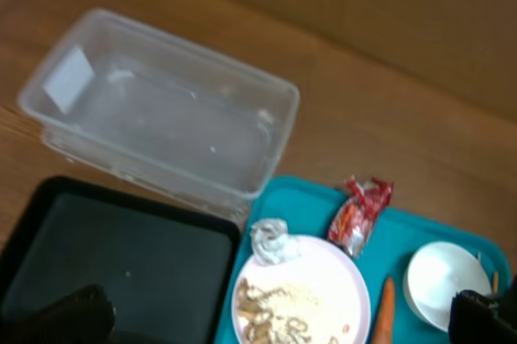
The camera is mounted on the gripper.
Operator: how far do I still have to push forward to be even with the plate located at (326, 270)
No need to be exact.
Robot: 32cm
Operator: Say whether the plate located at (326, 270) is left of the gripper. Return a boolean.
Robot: False
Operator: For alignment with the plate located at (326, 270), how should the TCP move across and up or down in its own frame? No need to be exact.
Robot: Right by 6cm, then down by 27cm
